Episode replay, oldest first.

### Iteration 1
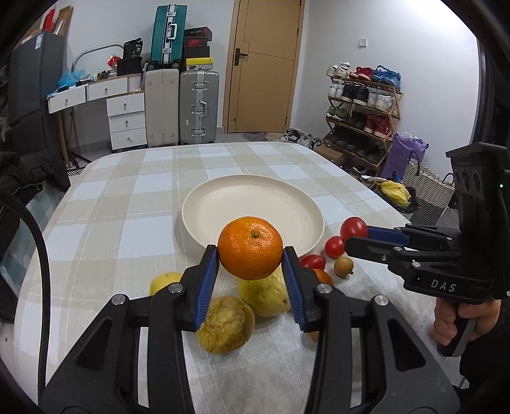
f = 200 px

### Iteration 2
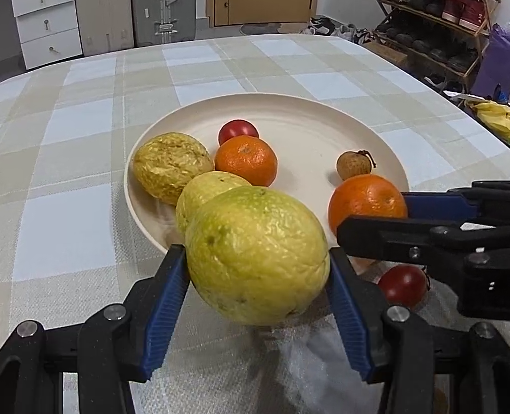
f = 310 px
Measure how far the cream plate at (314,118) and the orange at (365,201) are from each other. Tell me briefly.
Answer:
15.4 centimetres
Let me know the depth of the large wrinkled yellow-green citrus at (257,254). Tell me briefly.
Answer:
It's roughly 9.7 centimetres from the lens.
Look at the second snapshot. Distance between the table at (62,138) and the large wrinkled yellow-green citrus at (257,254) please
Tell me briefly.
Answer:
Roughly 27.1 centimetres.
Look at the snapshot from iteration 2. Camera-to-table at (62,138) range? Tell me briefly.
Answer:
Depth: 26.6 centimetres.
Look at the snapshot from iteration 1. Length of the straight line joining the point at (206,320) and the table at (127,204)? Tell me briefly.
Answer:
Around 26.7 centimetres.
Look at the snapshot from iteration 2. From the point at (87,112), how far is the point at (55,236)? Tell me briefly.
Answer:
Estimated: 17.7 centimetres.
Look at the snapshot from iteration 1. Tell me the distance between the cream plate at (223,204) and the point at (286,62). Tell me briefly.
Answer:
Around 299.2 centimetres.
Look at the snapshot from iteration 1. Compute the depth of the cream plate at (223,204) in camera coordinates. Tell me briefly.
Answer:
31.6 centimetres or so.
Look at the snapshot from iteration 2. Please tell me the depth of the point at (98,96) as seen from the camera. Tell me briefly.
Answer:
The depth is 32.7 centimetres.
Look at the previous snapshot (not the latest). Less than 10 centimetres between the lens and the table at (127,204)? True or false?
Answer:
False.
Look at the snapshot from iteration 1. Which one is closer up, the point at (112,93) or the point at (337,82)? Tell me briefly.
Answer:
Looks like the point at (112,93).
